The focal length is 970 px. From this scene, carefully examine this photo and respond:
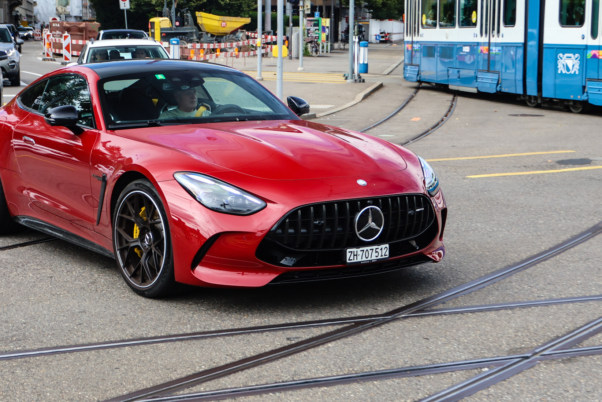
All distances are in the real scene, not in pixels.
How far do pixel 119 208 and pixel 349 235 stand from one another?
144cm

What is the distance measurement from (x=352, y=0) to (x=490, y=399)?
22.2 meters

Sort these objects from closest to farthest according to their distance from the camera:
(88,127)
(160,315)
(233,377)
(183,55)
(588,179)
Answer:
(233,377), (160,315), (88,127), (588,179), (183,55)

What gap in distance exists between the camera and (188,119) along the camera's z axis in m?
6.44

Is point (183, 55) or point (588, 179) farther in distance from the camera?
point (183, 55)

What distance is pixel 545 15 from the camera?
61.1 feet

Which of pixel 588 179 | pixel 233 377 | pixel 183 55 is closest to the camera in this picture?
pixel 233 377

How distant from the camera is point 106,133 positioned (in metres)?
6.14

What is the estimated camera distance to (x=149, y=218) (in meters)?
5.56

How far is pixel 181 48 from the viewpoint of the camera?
37672 millimetres

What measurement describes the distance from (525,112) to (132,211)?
14.4 m

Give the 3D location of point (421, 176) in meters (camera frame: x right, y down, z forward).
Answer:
(0.71, -0.15, 5.80)

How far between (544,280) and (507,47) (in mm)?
14746

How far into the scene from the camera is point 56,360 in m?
4.54

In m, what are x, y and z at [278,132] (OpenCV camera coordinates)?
(-0.14, -0.44, 6.17)

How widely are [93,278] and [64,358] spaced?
5.37 feet

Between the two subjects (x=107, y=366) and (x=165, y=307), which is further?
(x=165, y=307)

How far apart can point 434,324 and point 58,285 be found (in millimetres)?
2386

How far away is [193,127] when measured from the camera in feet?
20.5

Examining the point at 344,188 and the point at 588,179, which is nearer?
the point at 344,188

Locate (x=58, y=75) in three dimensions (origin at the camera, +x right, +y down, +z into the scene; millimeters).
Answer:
(-1795, -927, 7087)

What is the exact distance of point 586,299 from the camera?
5656 millimetres

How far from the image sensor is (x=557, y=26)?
1825 cm
